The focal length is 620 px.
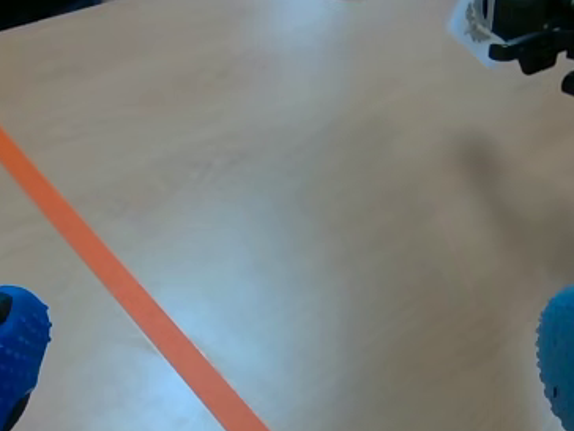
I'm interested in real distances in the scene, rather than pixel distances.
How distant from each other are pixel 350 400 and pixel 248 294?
0.100m

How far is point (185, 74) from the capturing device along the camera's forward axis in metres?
0.606

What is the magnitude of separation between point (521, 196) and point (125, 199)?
0.323 m

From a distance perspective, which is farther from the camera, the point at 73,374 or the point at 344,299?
the point at 344,299

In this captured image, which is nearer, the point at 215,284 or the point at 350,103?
the point at 215,284

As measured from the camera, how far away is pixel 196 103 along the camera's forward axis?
0.573 m

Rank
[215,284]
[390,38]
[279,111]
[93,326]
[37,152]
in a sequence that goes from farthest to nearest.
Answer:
1. [390,38]
2. [279,111]
3. [37,152]
4. [215,284]
5. [93,326]

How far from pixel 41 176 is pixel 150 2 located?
1.013ft

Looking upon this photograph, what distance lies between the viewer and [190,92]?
0.585 meters

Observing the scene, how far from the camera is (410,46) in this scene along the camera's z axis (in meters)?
0.699

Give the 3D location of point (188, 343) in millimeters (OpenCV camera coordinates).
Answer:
(-62, 80, 381)

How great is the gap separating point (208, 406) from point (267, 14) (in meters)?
0.495

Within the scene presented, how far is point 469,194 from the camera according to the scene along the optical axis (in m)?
0.525

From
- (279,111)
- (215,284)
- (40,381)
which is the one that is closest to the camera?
(40,381)

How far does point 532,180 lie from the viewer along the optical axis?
55.0 centimetres

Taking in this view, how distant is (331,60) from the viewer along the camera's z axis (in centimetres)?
65.7

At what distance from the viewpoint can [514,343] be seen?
1.364ft

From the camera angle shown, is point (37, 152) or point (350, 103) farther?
point (350, 103)

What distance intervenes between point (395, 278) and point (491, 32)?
8.12 inches

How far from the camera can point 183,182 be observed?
1.614 ft

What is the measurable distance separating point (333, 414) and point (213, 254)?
14.5 centimetres

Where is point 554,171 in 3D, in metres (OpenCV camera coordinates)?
(0.233, -0.037, 0.564)

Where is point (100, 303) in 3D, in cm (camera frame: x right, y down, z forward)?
(-12.2, 5.7, 39.4)
